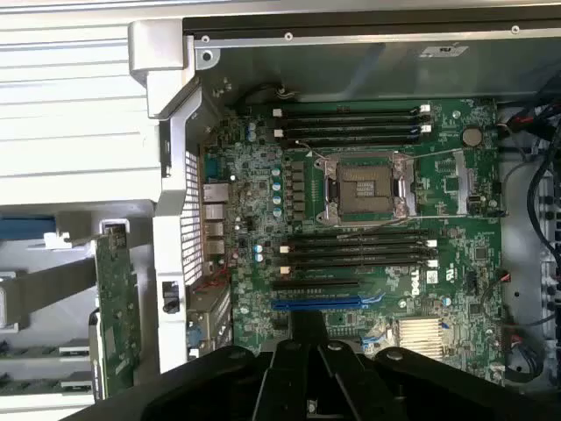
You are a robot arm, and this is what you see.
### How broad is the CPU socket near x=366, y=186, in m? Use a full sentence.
The CPU socket near x=366, y=186 has a width of 0.09 m.

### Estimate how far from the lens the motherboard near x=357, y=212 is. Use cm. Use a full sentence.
Along the camera's viewing axis, the motherboard near x=357, y=212 is 36 cm out.

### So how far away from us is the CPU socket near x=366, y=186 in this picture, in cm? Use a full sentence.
The z-distance from the camera to the CPU socket near x=366, y=186 is 36 cm.

